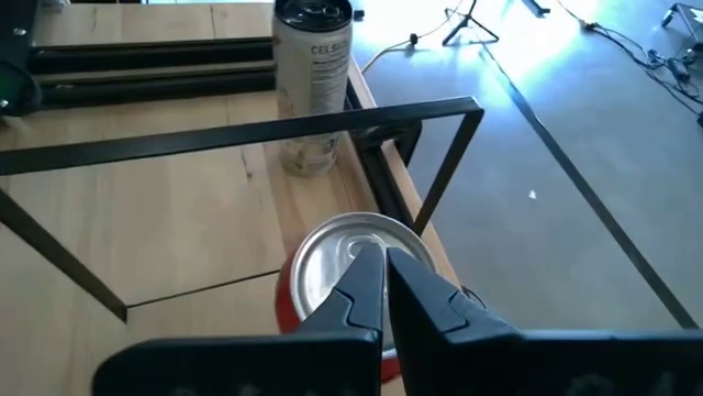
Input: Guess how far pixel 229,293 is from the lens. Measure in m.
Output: Estimated at 0.237 m.
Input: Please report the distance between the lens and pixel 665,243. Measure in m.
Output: Pixel 665,243 sits about 1.508 m away.
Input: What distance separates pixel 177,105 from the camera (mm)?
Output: The camera is 378 mm from pixel 177,105.
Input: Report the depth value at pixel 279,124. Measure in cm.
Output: It's roughly 14.4 cm from the lens.
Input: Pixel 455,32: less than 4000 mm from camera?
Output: yes
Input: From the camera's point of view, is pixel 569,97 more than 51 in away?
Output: yes
